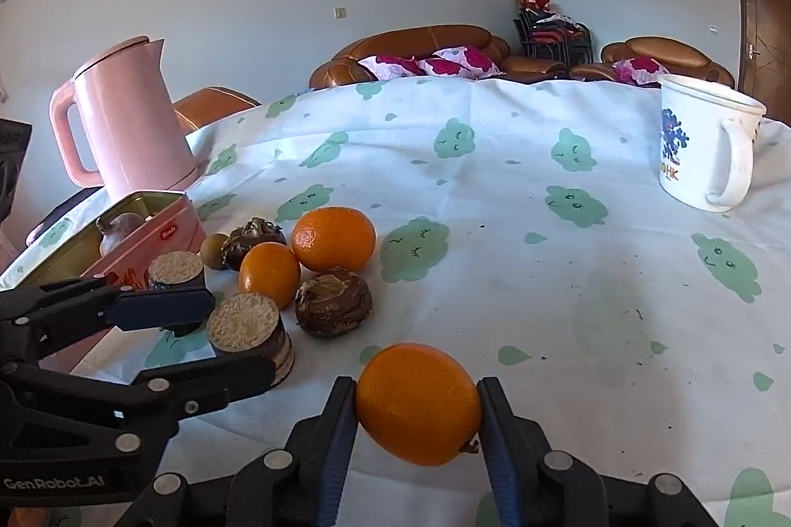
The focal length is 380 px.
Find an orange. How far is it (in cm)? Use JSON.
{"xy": [418, 403], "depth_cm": 10.0}
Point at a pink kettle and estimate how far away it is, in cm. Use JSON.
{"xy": [139, 149], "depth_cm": 36.4}
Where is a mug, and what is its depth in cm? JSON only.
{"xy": [710, 125], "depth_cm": 19.1}
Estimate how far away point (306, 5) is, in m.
2.154
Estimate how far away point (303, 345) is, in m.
0.182
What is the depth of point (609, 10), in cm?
280.4
